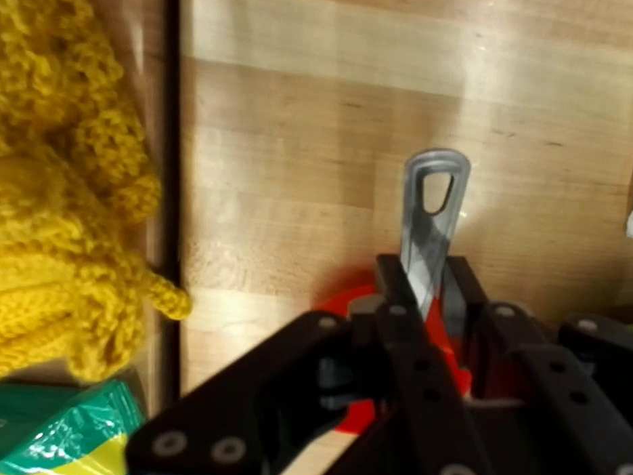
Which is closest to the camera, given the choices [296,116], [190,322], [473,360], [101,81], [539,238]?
[473,360]

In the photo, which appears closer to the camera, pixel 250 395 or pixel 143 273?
pixel 250 395

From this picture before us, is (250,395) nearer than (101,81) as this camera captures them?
Yes

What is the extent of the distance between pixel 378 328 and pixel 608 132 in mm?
142

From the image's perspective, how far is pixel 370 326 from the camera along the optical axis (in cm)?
12.4

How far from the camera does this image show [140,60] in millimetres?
190

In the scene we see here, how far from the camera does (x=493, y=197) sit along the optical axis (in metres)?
0.211

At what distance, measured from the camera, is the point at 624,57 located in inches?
7.13

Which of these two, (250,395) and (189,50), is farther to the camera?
(189,50)

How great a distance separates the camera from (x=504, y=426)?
0.293 feet

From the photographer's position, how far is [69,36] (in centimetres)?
16.7

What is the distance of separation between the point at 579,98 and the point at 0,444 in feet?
0.959

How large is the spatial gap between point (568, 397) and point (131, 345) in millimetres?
163

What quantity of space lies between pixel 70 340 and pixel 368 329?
0.417ft

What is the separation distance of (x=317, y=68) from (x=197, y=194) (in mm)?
74

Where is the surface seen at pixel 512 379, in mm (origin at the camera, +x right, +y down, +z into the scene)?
(43, 31, 107)

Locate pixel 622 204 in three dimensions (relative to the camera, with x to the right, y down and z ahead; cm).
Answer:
(13.3, -1.4, 21.2)

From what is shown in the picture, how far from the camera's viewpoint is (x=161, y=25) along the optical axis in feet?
0.611

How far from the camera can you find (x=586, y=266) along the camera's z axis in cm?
22.8

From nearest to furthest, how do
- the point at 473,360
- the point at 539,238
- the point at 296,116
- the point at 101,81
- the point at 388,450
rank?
the point at 388,450
the point at 473,360
the point at 101,81
the point at 296,116
the point at 539,238

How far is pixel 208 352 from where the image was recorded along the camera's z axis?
0.260 meters

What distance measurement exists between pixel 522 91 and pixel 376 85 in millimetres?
56

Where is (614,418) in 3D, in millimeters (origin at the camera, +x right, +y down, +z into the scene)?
(50, 30, 81)
